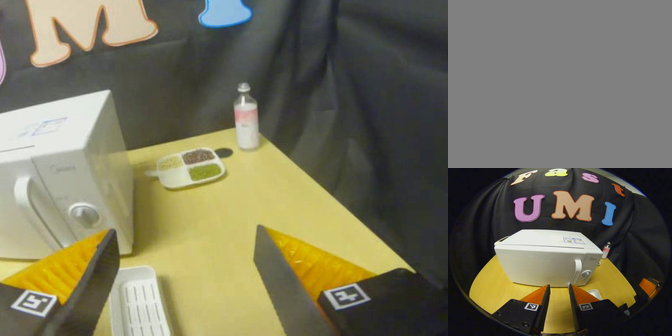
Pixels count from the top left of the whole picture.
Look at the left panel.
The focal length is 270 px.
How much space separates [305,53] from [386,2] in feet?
1.073

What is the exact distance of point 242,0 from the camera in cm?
57.1

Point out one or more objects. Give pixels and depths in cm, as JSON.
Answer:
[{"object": "small bottle", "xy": [245, 118], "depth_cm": 62.6}, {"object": "empty white tray", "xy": [141, 307], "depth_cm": 31.6}, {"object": "bench", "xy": [231, 217], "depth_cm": 48.9}]

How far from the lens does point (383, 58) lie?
59.5cm

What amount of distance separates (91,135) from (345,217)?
442 mm

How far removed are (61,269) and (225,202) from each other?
0.439 metres

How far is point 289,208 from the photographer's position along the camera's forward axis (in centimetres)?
48.9

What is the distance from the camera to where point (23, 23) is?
42.3 centimetres

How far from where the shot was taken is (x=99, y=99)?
1.421ft

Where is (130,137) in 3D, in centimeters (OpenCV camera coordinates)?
(-25.7, -9.1, 69.9)

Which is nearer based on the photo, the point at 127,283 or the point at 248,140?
the point at 127,283

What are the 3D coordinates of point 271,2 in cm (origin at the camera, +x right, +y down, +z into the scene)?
(15.2, -49.8, 58.9)

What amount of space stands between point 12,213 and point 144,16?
0.570m

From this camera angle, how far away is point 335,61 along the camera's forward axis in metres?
0.743

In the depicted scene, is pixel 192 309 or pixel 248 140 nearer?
pixel 192 309

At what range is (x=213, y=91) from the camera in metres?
0.696

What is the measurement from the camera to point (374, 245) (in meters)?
0.376

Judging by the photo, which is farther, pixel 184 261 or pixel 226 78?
pixel 226 78
